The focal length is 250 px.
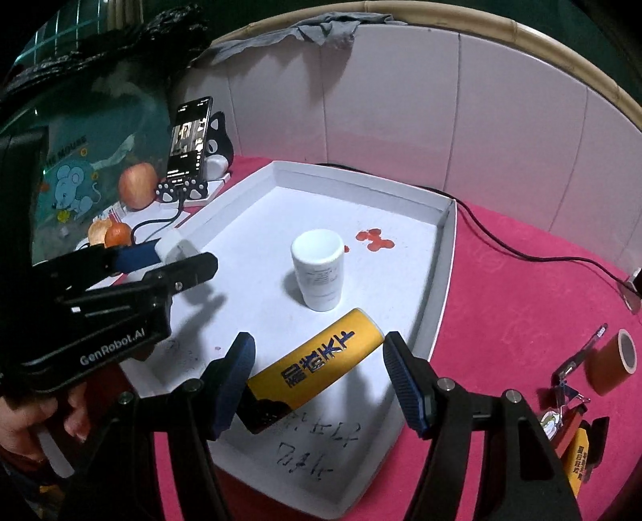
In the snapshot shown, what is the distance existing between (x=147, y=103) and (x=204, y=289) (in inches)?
18.06

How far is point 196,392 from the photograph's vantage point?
68 millimetres

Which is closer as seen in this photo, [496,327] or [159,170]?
[496,327]

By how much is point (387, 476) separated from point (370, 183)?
292mm

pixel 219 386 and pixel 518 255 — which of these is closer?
pixel 219 386

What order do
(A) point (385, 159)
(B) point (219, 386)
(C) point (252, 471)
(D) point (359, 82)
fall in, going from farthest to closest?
1. (A) point (385, 159)
2. (D) point (359, 82)
3. (C) point (252, 471)
4. (B) point (219, 386)

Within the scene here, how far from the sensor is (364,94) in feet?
0.919

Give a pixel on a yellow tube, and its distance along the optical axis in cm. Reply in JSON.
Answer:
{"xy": [316, 366], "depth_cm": 10.4}

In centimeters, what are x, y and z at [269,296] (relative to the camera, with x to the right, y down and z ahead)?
(-4.3, 2.3, 21.3)

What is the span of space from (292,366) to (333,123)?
1.170 ft

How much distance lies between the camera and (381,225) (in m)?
0.272

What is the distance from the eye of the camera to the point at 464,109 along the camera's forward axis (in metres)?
0.228

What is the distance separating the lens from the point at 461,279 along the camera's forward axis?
212 mm

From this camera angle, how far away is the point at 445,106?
0.783 feet

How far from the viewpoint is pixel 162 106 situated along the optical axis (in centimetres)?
37.3

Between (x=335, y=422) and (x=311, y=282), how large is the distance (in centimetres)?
9.6

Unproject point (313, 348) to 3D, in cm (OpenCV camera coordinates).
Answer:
(-0.2, 3.6, 10.9)

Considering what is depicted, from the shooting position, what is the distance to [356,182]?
29.1 centimetres
